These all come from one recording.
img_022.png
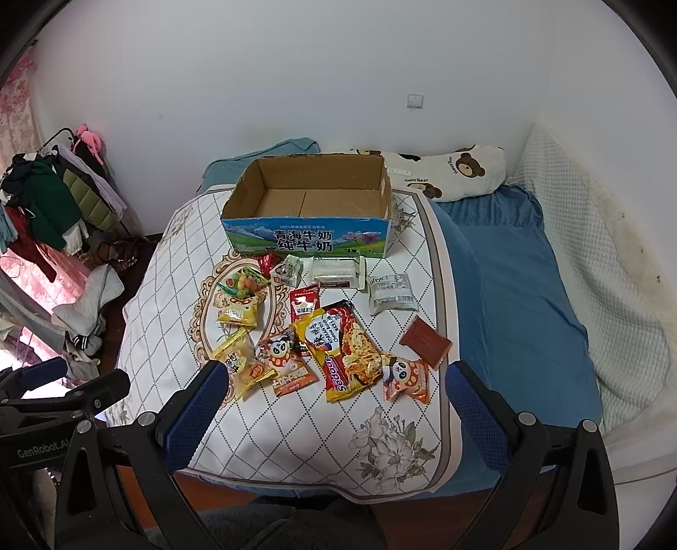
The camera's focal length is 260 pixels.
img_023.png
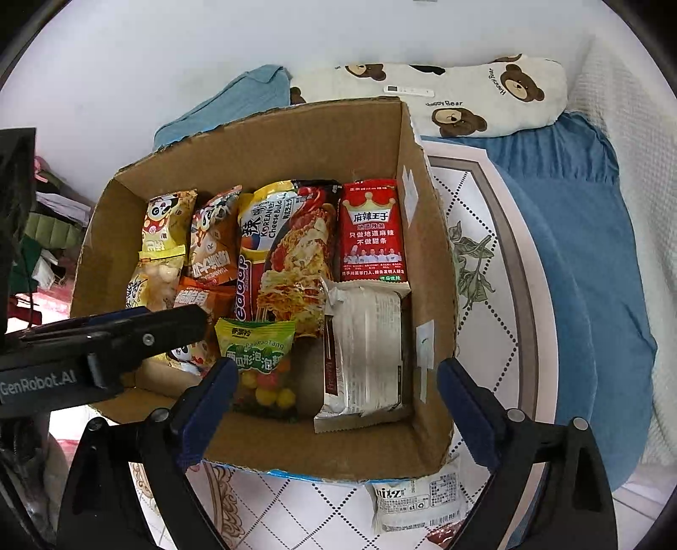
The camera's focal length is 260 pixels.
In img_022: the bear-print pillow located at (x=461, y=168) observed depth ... 104 cm
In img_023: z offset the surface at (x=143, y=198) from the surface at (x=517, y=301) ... 5 cm
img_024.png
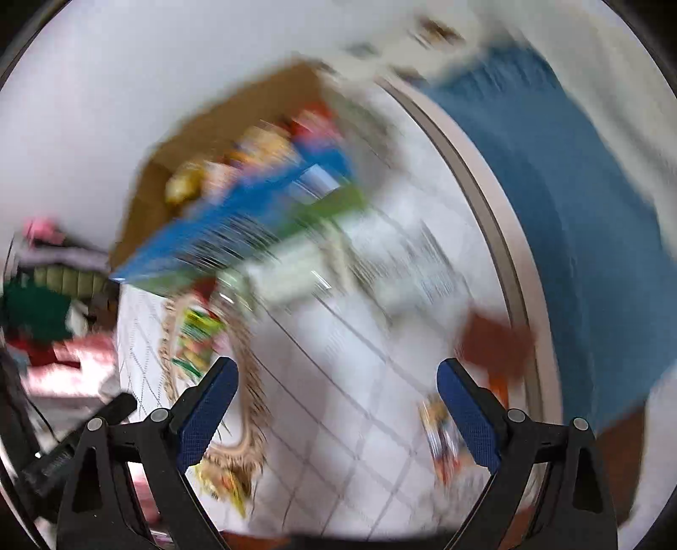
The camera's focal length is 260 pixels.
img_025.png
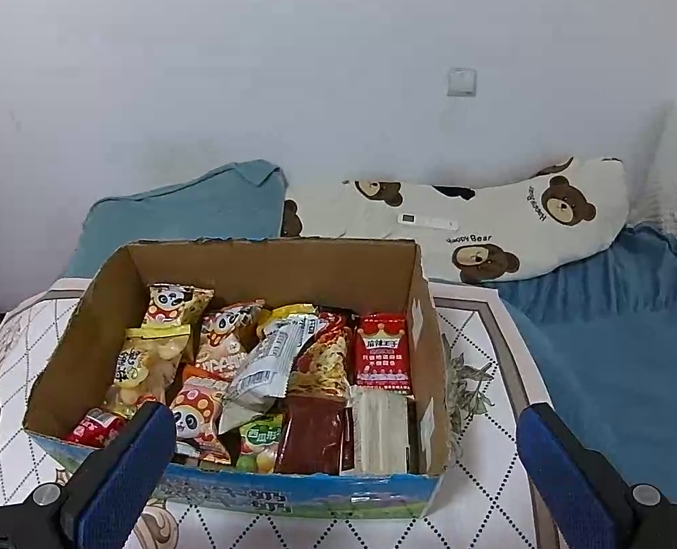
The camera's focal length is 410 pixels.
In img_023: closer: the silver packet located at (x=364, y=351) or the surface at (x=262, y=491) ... The silver packet located at (x=364, y=351)
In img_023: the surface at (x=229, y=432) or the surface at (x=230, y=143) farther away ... The surface at (x=230, y=143)
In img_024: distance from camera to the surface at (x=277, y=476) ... 27 cm
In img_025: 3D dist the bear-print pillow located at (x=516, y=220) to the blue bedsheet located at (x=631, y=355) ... 45 cm
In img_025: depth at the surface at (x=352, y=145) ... 112 cm
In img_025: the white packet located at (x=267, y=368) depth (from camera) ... 31 cm
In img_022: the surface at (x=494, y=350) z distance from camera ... 69 cm
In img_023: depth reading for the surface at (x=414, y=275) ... 19 cm
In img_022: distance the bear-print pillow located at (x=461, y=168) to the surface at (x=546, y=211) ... 48 cm
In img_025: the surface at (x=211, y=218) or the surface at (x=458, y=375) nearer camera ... The surface at (x=458, y=375)
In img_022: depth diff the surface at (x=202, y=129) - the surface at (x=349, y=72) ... 25 cm
